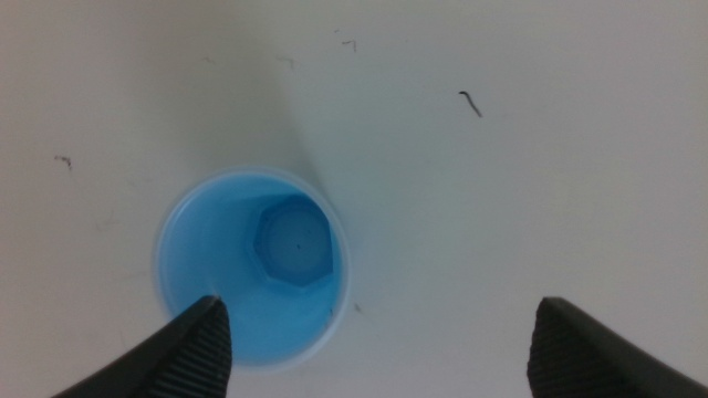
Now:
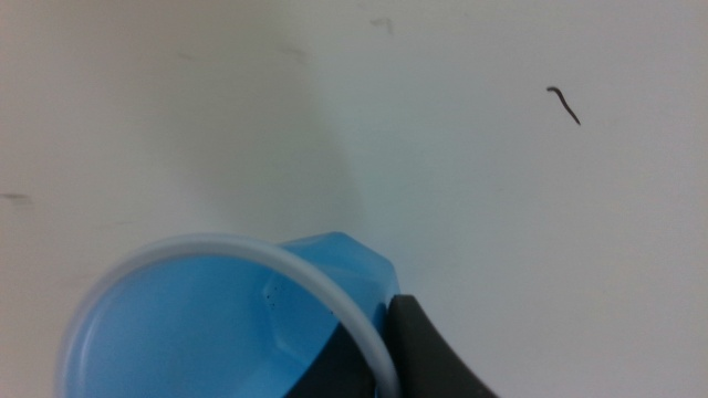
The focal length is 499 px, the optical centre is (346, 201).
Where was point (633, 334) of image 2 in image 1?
[516, 263]
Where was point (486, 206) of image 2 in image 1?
[418, 172]
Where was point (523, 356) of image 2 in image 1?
[442, 280]
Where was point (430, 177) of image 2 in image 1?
[380, 151]
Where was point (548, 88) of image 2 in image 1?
[459, 92]
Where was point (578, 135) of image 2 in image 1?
[480, 124]
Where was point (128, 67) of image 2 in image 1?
[165, 67]
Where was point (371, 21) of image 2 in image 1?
[341, 41]
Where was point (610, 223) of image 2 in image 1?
[501, 186]
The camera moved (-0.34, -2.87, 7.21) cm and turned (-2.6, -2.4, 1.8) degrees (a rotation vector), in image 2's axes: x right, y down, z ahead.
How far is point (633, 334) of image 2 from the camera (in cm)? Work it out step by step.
Match in image 1: (516, 263)
Lens distortion: small
With the camera's turn undone = (516, 263) rotated by (2.6, 2.4, -1.8) degrees = (540, 235)
Parallax in y = 235 - 334 = -99 px
Pixels from centre = 235 - 201 = 34 px
Depth = (focal length · move down - pixels from centre · move ahead) / parallax = (499 · (-2.87) - 34 · 7.21) / (-99) = (-1432.13 - 245.14) / (-99) = -1677.27 / (-99) = 16.9 cm
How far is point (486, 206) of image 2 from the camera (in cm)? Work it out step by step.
Match in image 1: (418, 172)
Lens distortion: small
With the camera's turn undone = (418, 172) rotated by (2.6, 2.4, -1.8) degrees = (438, 146)
Parallax in y = 146 - 206 = -60 px
Pixels from centre = 146 - 201 = -55 px
Depth = (focal length · move down - pixels from centre · move ahead) / parallax = (499 · (-2.87) - (-55) · 7.21) / (-60) = (-1432.13 - (-396.55)) / (-60) = -1035.58 / (-60) = 17.3 cm
